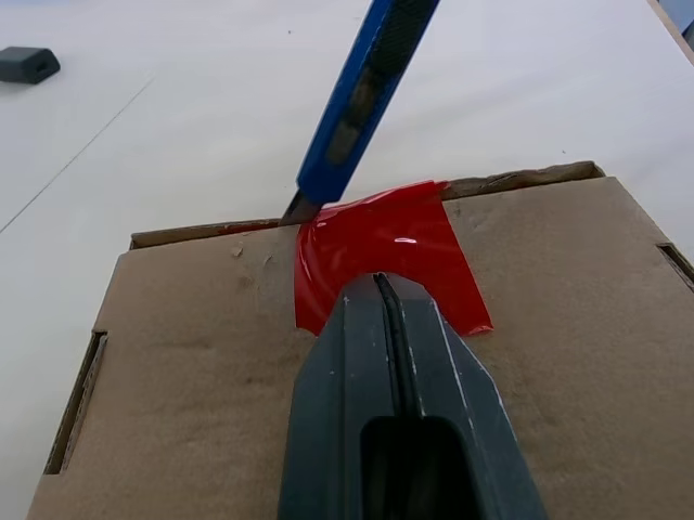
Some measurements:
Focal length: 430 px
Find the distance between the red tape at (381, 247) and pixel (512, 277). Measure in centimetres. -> 3.4 centimeters
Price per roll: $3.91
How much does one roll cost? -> One roll costs $3.91.
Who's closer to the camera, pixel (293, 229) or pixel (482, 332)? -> Pixel (482, 332)
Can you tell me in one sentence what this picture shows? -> A blue utility knife is held with its blade at the edge of a brown cardboard box, next to a piece of shiny red tape, with a dark gripper in the foreground.
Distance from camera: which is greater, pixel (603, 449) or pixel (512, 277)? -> Pixel (512, 277)
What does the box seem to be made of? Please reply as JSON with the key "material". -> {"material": "cardboard"}
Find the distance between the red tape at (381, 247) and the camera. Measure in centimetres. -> 11.6 centimeters
